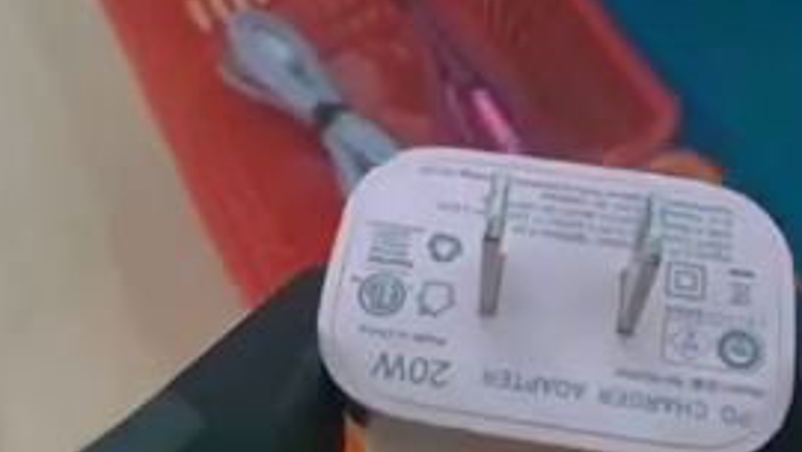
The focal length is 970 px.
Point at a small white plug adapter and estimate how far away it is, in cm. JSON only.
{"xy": [568, 334], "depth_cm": 8.4}
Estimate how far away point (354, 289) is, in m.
0.086
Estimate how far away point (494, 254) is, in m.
0.085
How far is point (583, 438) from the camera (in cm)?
8.0
